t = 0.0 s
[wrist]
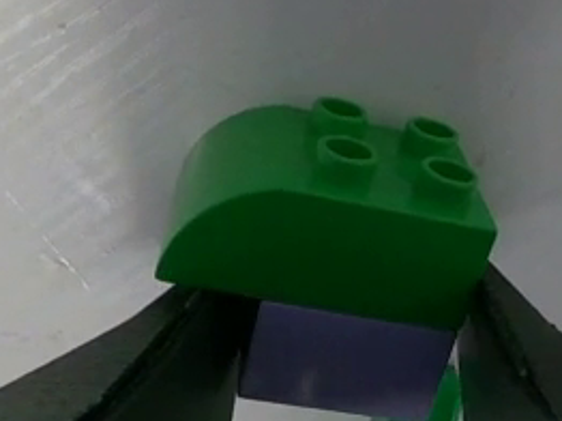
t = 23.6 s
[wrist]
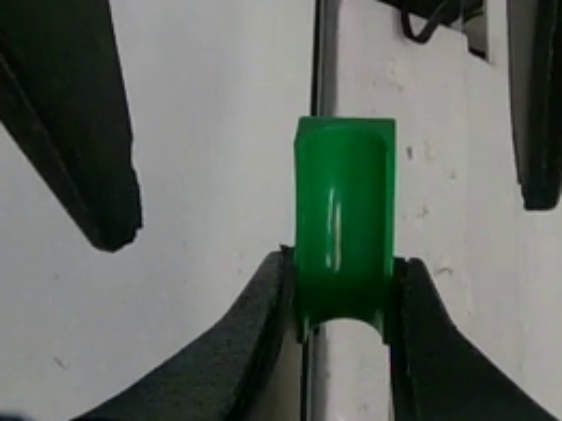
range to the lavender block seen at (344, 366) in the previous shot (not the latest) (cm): 13.3
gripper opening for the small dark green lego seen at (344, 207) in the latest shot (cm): 1.6
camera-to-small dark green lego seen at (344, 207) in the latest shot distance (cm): 13.1
